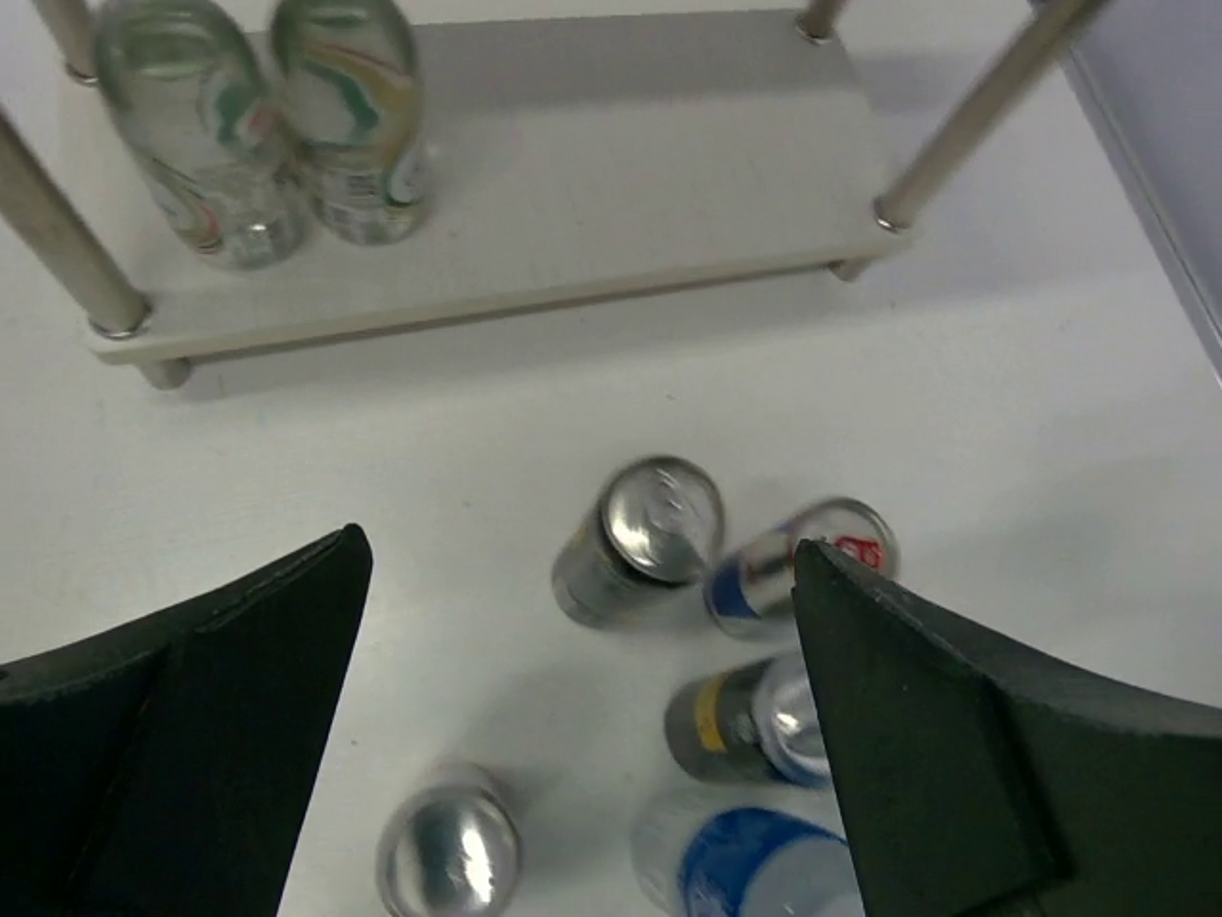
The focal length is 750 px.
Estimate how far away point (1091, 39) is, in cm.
73.0
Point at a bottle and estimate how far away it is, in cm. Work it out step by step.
Position in the image: (184, 86)
Opposite edges: (135, 156), (268, 98)
Apparent span = sqrt((268 - 135)^2 + (156 - 98)^2) = 145 px
True span: about 6.0 cm
Distance = focal length * true span / apparent span = 750 * 6.0 / 145 = 31.0 cm
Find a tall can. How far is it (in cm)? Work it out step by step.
Position in the image: (652, 535)
Opposite edges: (591, 512), (695, 583)
Apparent span = sqrt((695 - 591)^2 + (583 - 512)^2) = 126 px
True span: about 5.2 cm
Distance = focal length * true span / apparent span = 750 * 5.2 / 126 = 31.0 cm
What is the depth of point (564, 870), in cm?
39.4
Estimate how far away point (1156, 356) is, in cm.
59.0
